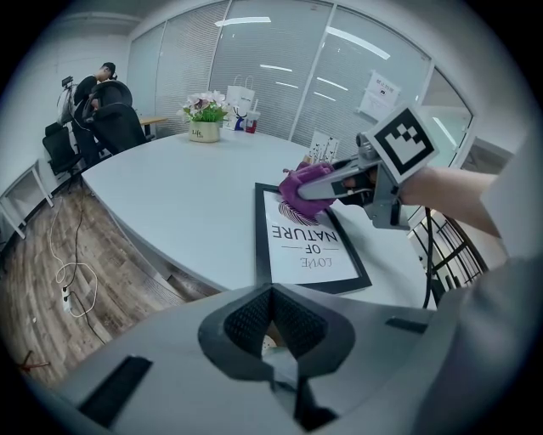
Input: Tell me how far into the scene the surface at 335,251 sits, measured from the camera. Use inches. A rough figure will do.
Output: 7 inches
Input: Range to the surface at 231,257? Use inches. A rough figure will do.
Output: 5 inches
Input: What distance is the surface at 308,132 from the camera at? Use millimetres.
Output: 1127 millimetres
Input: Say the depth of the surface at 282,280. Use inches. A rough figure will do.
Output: 5 inches
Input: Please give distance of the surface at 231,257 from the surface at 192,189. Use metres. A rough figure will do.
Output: 0.15 metres
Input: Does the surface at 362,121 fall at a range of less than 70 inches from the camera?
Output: Yes
